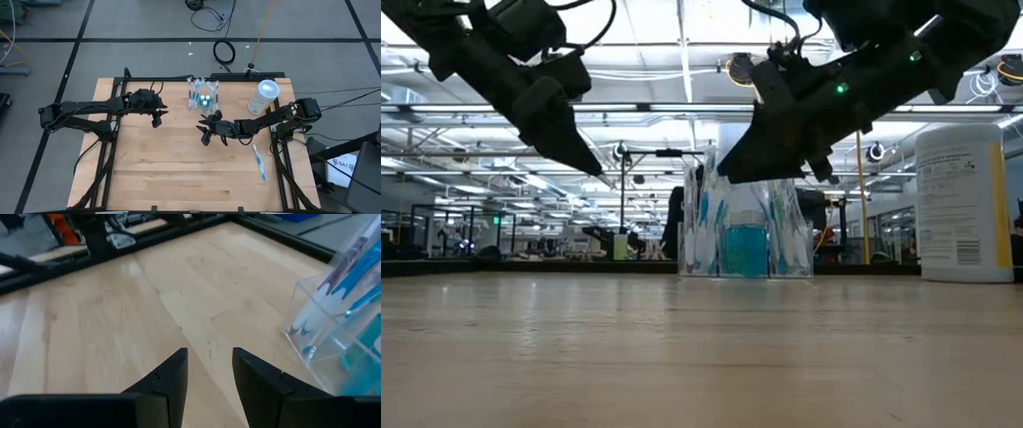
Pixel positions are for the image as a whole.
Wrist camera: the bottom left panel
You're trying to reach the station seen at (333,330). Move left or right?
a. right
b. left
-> a. right
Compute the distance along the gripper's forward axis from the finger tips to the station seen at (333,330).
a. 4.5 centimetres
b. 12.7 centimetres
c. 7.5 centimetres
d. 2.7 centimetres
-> c. 7.5 centimetres
